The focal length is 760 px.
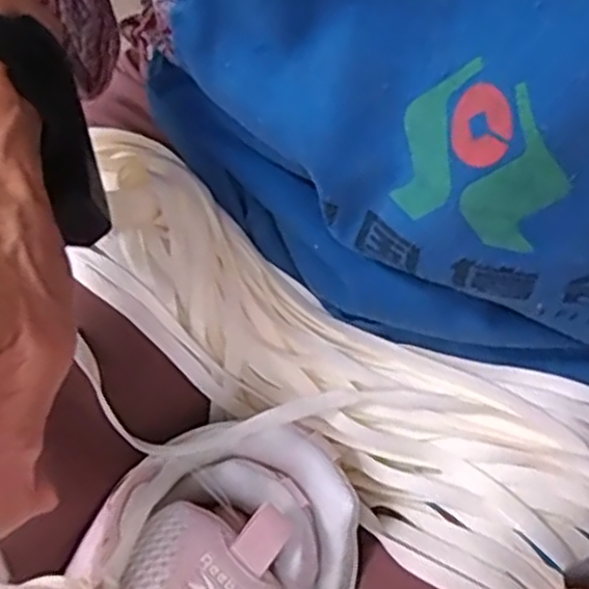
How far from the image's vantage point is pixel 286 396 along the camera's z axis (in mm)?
357

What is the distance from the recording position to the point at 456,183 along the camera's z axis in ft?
0.807

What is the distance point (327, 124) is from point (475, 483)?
16.7 centimetres

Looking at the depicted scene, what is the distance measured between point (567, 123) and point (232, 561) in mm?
194

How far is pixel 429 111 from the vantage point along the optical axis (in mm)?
252

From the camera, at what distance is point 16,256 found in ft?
0.770

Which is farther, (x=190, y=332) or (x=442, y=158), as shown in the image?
(x=190, y=332)

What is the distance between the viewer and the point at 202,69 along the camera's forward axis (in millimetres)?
297

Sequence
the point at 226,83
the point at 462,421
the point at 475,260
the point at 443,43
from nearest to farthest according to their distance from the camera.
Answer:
the point at 443,43 → the point at 475,260 → the point at 226,83 → the point at 462,421

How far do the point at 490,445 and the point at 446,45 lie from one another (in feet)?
0.580

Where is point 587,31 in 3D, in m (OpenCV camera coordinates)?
(0.079, -0.071, 0.199)

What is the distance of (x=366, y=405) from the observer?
1.106 ft

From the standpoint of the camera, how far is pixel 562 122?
0.690ft

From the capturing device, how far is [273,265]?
363mm

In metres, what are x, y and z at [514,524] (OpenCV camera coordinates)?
(0.092, 0.096, 0.318)

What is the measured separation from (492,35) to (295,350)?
174 millimetres

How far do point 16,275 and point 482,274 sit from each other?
0.156 m

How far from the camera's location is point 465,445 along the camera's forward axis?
0.334 meters

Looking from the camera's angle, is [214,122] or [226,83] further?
[214,122]

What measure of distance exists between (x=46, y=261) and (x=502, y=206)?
0.146m

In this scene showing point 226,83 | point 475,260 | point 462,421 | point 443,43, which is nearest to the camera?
point 443,43

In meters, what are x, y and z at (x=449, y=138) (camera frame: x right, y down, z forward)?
(0.051, -0.051, 0.245)

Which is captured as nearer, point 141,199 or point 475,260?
point 475,260
